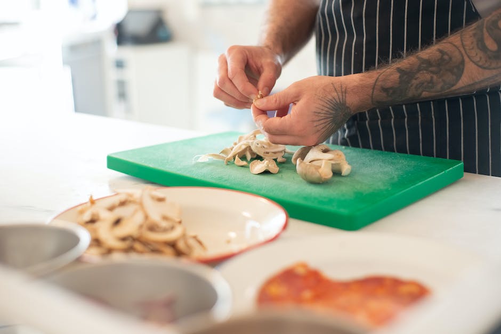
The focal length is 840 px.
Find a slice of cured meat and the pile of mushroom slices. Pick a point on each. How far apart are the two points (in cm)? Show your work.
Slice of cured meat: pixel (341, 294), depth ≈ 69.8 cm
Pile of mushroom slices: pixel (137, 225), depth ≈ 75.8 cm
Difference across the image ≈ 18.7 cm
Depth difference = 75.8 - 69.8 = 6.0 cm
Total distance = √(difference across the image² + depth difference²) = √(18.7² + 6.0²) = 19.6 cm
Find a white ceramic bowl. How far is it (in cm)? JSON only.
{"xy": [219, 218], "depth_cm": 92.6}
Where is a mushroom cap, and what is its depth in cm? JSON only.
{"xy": [267, 148], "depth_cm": 118.8}
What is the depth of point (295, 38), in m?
1.567
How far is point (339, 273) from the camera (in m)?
0.745
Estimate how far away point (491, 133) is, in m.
1.281
